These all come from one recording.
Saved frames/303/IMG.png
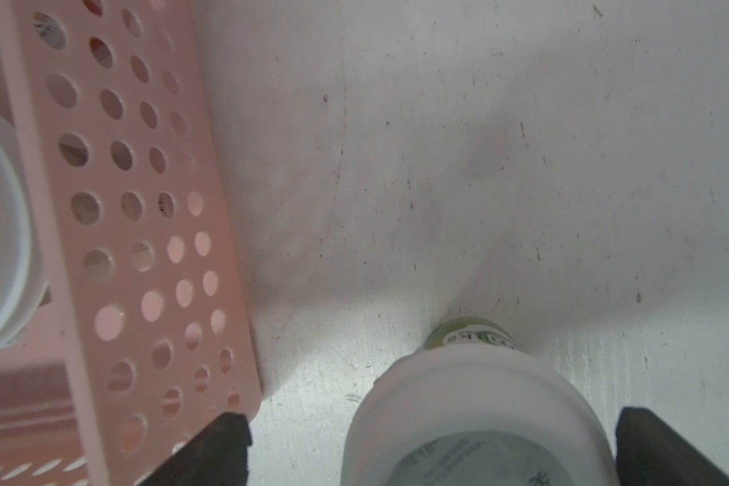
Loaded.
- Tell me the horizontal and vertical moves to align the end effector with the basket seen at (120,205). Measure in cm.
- 8.4cm to the left and 4.2cm up
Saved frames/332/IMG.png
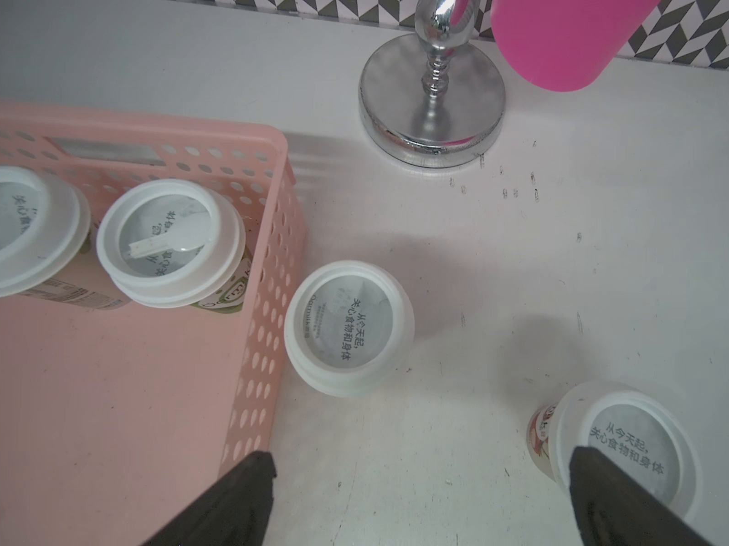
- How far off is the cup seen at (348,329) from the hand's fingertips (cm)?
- 8.6cm
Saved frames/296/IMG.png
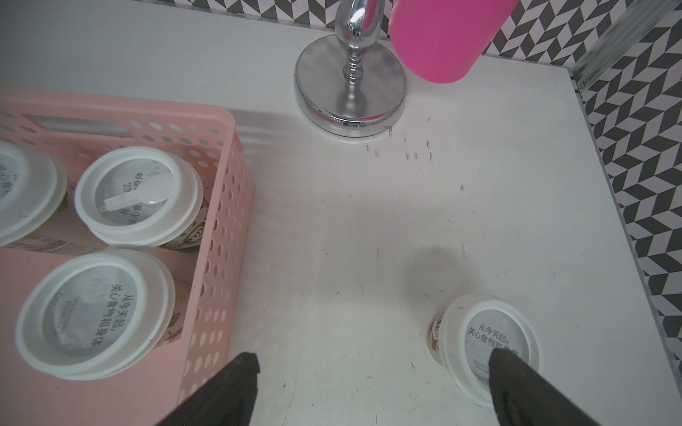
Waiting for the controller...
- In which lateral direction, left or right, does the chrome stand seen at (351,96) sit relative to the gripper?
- left
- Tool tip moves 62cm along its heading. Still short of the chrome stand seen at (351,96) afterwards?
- no
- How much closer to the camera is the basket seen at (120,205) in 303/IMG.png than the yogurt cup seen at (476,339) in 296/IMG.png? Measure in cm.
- 7.6cm
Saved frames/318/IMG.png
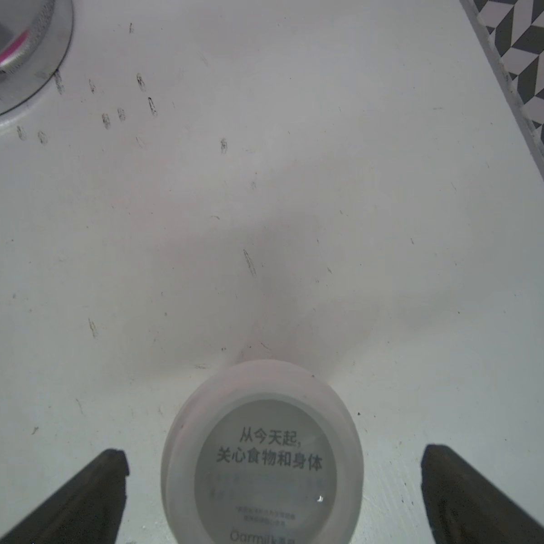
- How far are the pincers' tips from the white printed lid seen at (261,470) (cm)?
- 1.9cm
